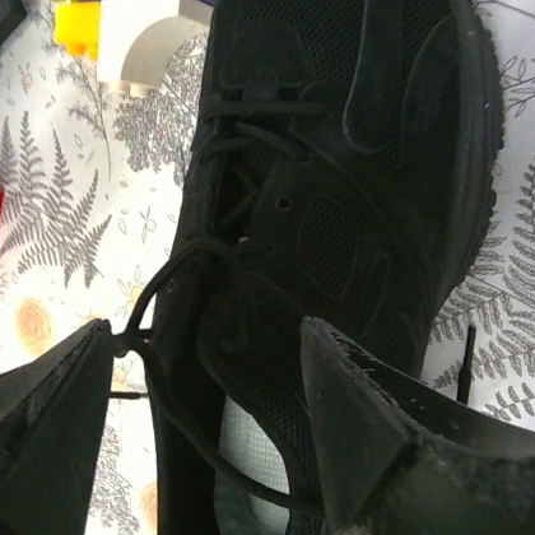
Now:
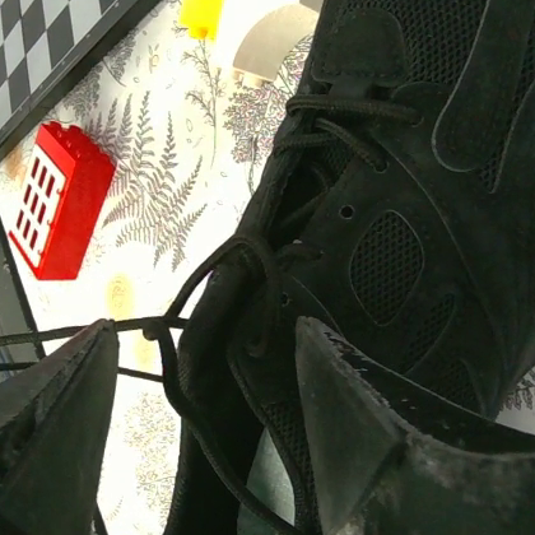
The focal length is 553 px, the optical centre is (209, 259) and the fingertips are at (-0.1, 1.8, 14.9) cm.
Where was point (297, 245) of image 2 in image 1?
[246, 242]
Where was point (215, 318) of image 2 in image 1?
[185, 321]
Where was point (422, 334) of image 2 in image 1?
[367, 298]
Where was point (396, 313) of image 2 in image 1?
[345, 285]
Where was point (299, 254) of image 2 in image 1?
[251, 249]
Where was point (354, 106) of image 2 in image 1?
[269, 108]
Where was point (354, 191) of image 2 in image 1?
[286, 184]
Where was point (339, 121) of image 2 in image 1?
[257, 123]
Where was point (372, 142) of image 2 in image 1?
[292, 138]
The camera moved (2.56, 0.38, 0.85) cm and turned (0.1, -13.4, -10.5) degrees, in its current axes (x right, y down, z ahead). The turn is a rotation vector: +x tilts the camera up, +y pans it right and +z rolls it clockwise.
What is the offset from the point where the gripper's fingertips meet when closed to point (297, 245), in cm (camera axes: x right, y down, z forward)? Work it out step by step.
Same point in image 1: (246, 242)
Lens distortion: small
With the camera's turn undone = (246, 242) rotated by (-0.1, 13.4, 10.5) degrees = (382, 262)
Disparity in x = 382 - 297 = 85 px
Pixels from centre = 382 - 209 = 173 px
Depth = (focal length * move right - pixels from centre * move ahead) / disparity = (553 * 2.56 - 173 * 0.85) / 85 = (1415.68 - 147.05) / 85 = 1268.63 / 85 = 14.9 cm
Right of the camera = (x - centre x) * depth / focal length = (297 - 209) * 14.9 / 553 = 2.4 cm
Down from the camera = (y - centre y) * depth / focal length = (245 - 259) * 14.9 / 553 = -0.4 cm
From the fingertips = (right, down, depth) - fingertips = (2.4, -0.4, 14.9) - (-0.1, 1.8, 14.9) = (2.5, -2.2, 0.0) cm
Between the fingers? no
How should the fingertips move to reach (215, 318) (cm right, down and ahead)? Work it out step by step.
Same point in image 1: (185, 321)
Lens distortion: small
With the camera's turn undone = (185, 321) rotated by (-0.1, 13.4, 10.5) degrees = (304, 329)
Disparity in x = 304 - 215 = 89 px
Pixels from centre = 304 - 209 = 95 px
Depth = (focal length * move right - pixels from centre * move ahead) / disparity = (553 * 2.56 - 95 * 0.85) / 89 = (1415.68 - 80.75) / 89 = 1334.93 / 89 = 15.0 cm
Right of the camera = (x - centre x) * depth / focal length = (215 - 209) * 15.0 / 553 = 0.2 cm
Down from the camera = (y - centre y) * depth / focal length = (318 - 259) * 15.0 / 553 = 1.6 cm
From the fingertips = (right, down, depth) - fingertips = (0.2, 1.6, 15.0) - (-0.1, 1.8, 14.9) = (0.3, -0.2, 0.1) cm
Between the fingers? yes
